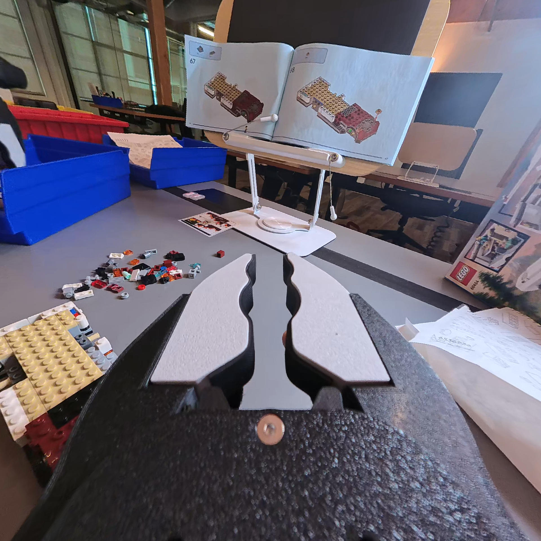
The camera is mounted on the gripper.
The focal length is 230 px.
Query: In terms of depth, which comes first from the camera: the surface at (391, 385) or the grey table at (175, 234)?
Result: The surface at (391, 385).
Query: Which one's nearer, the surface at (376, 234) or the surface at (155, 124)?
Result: The surface at (376, 234).
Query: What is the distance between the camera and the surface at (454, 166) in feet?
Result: 4.3 feet.
